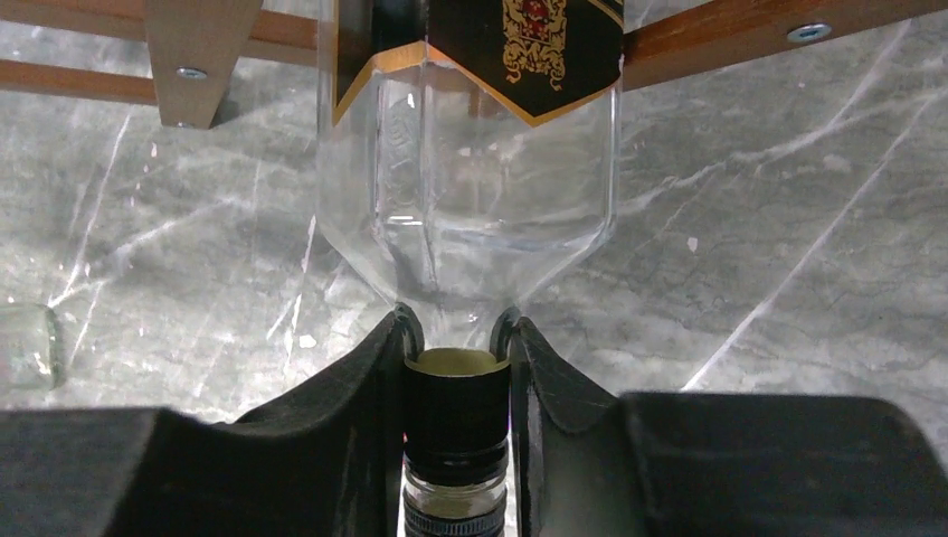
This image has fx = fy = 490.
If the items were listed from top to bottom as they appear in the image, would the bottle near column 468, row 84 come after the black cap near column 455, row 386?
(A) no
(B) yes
A

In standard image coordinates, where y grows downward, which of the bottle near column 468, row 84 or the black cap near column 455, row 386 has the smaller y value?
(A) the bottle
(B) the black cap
A

